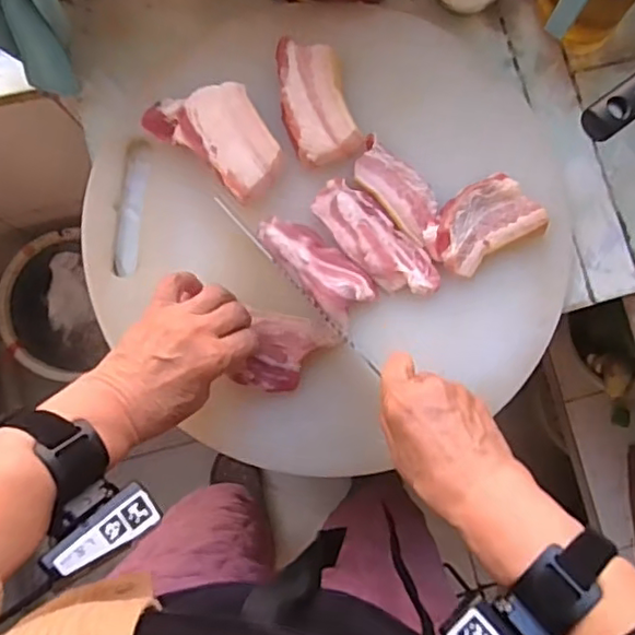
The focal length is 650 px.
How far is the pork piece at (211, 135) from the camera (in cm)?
53.9
